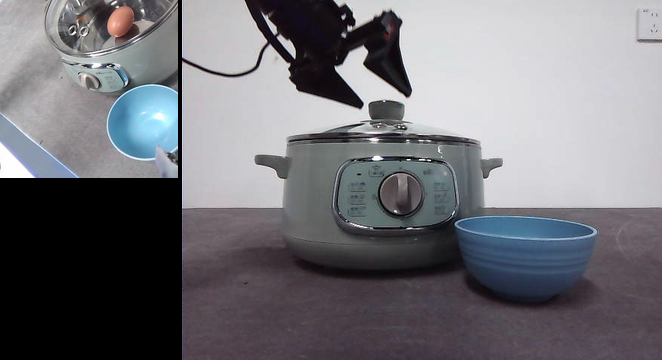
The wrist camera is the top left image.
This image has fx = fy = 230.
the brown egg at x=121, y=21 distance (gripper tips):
33.3 centimetres
